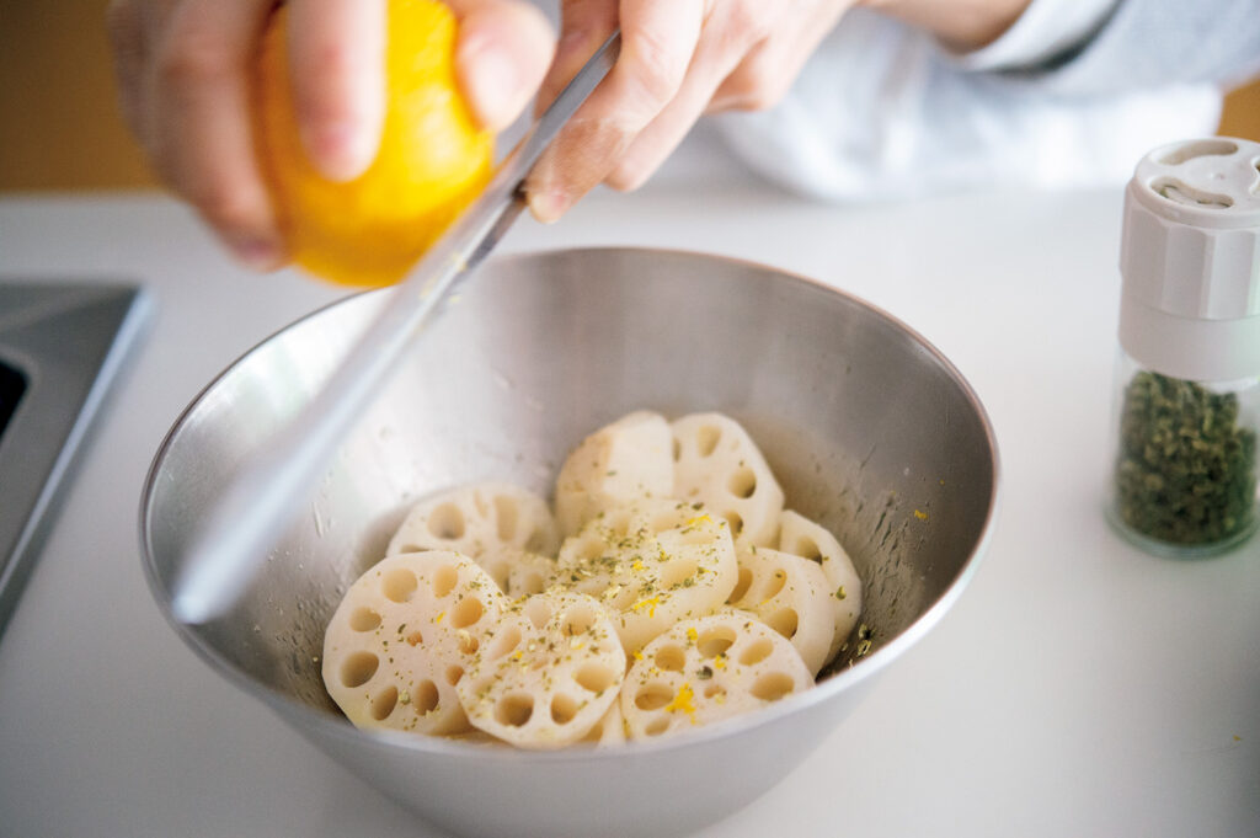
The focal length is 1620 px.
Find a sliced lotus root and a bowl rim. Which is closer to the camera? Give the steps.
Sliced lotus root: at (710, 673), depth ≈ 48.1 cm
Bowl rim: at (667, 743), depth ≈ 40.7 cm
Depths: 40.7 < 48.1
Closer to the camera: bowl rim
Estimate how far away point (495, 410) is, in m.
0.625
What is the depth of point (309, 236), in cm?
48.0
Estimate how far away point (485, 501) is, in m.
0.593
